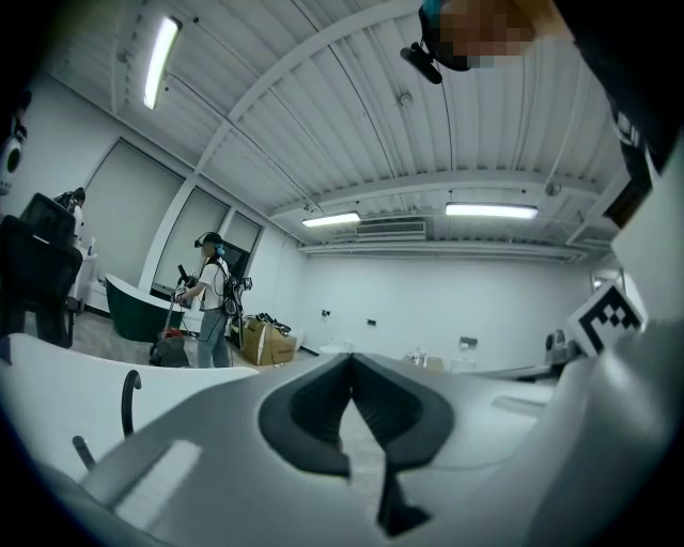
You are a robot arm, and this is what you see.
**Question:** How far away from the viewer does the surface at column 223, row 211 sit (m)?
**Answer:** Approx. 2.508 m

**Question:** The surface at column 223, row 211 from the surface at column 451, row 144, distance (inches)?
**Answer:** Approx. 141.5 in

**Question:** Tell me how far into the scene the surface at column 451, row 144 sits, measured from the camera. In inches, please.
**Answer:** Approx. 45.1 in

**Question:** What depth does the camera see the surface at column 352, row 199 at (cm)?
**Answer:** Approx. 207.5 cm

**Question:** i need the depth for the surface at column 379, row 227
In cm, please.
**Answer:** Approx. 257.1 cm

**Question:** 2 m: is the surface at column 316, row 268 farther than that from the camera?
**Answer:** Yes

